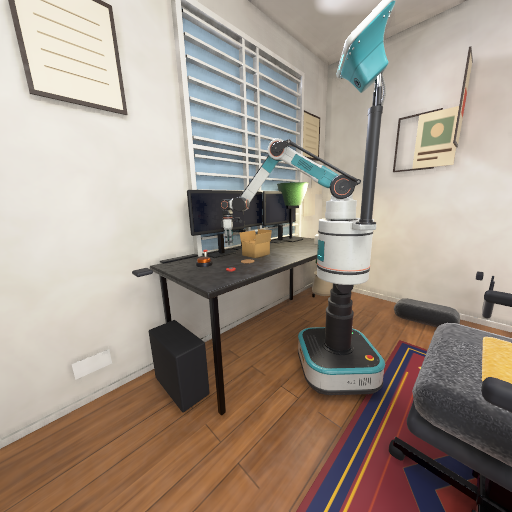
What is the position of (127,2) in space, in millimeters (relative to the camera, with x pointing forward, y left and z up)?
(1182, 678, 1338)

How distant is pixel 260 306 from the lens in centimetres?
232.9

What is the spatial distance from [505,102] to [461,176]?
546mm

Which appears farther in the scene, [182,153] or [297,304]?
[297,304]

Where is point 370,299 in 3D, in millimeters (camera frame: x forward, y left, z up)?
(2567, -1312, -498)

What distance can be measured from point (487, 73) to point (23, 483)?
3.734m

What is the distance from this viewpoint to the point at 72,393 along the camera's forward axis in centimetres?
126.8

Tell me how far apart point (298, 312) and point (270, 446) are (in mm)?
1347

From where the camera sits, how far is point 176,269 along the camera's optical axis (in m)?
1.348

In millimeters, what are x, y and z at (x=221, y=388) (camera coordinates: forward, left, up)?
(1178, 181, -696)

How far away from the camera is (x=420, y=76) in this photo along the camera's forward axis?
6.602ft

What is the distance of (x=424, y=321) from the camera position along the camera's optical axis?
1.973 meters

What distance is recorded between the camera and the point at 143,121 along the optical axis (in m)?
1.317

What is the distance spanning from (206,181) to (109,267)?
868 mm

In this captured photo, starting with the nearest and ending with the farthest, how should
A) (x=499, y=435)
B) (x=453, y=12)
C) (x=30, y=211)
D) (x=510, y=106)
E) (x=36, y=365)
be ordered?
1. (x=499, y=435)
2. (x=30, y=211)
3. (x=36, y=365)
4. (x=510, y=106)
5. (x=453, y=12)

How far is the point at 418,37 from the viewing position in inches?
77.72

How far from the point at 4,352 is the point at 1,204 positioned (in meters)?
0.685

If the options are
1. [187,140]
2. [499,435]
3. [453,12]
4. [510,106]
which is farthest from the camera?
[453,12]

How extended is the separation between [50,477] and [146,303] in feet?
2.752

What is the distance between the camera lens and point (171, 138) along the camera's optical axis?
1444mm

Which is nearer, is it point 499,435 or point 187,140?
point 499,435

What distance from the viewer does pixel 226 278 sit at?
116.5 cm
